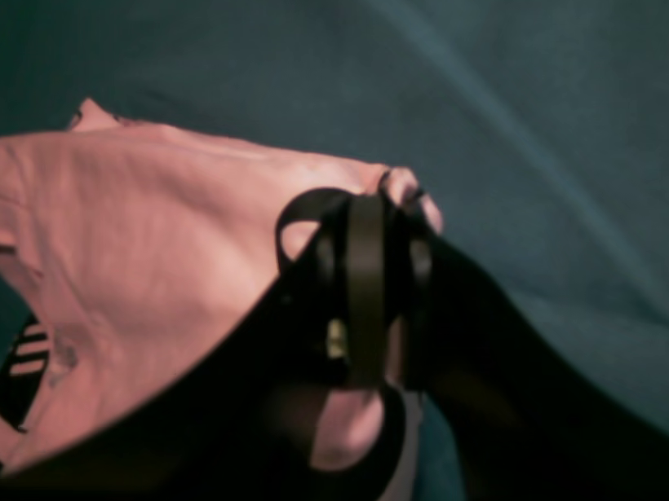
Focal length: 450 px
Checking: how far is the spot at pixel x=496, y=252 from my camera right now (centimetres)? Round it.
14 cm.
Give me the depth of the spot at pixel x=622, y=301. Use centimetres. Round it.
12 cm.
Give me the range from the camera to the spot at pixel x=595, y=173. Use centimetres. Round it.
12 cm.
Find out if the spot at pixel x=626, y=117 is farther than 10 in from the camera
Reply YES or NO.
NO.
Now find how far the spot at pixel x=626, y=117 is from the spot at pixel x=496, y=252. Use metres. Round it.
0.05 m.
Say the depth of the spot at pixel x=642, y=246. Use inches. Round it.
5 in.
